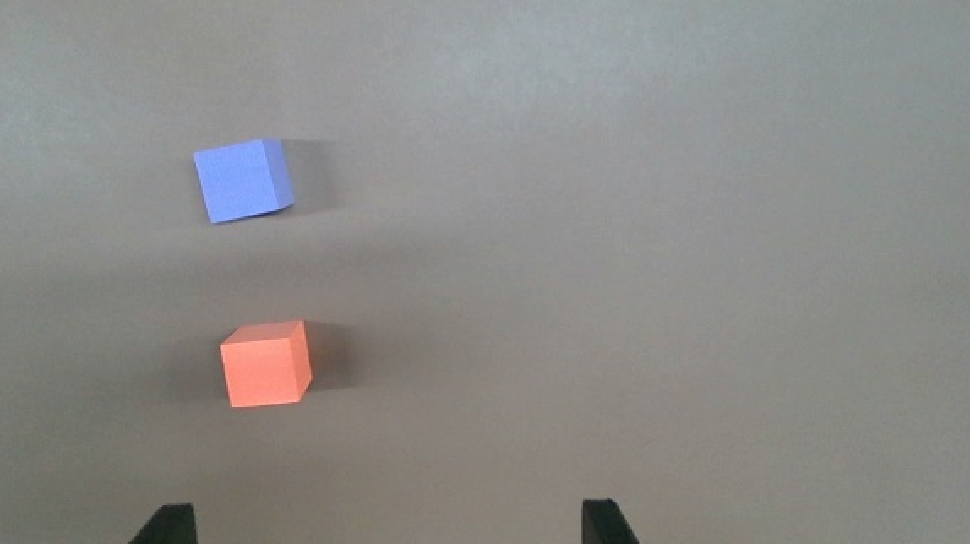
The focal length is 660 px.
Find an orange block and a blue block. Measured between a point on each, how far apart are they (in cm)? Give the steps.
Orange block: at (266, 357), depth: about 57.3 cm
Blue block: at (244, 178), depth: about 54.0 cm
Gap in the image plane: about 15.3 cm
Depth gap = 57.3 - 54.0 = 3.3 cm
Total distance = sqrt(gap in the image plane^2 + depth gap^2) = sqrt(15.3^2 + 3.3^2) = 15.7 cm
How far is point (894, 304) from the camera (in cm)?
61.7
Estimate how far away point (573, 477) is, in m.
0.66
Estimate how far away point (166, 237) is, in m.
0.61
